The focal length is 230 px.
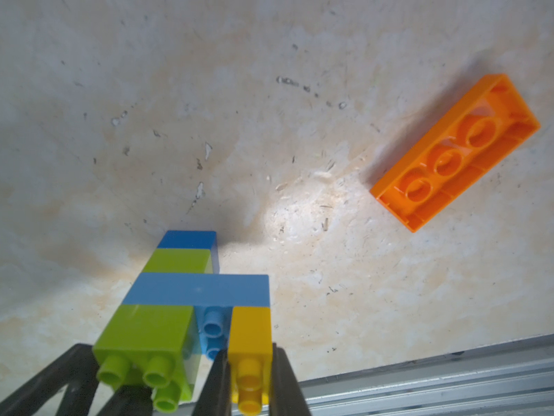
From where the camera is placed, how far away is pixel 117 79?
0.108 metres

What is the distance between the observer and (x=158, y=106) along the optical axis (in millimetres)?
114

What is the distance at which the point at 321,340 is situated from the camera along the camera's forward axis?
0.194 metres

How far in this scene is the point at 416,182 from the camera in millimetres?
132

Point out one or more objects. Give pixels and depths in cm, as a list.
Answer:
- loose orange brick [454, 151]: 12.3 cm

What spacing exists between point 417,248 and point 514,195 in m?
0.055

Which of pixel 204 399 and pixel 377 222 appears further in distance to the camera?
pixel 377 222

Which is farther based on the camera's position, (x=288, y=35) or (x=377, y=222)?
(x=377, y=222)

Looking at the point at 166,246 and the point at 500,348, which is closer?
the point at 166,246

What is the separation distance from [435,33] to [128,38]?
0.135m

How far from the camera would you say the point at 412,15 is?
0.109 m

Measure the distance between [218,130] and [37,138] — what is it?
0.327 ft

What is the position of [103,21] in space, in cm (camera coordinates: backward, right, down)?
(-9.9, -7.7, -7.6)

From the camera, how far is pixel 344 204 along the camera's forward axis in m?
0.143

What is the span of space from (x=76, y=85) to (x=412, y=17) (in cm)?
15.6

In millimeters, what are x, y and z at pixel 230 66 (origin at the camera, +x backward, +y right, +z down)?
(-110, -23, -61)

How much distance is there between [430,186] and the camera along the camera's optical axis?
0.422ft

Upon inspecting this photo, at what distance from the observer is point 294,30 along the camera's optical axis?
0.107 metres
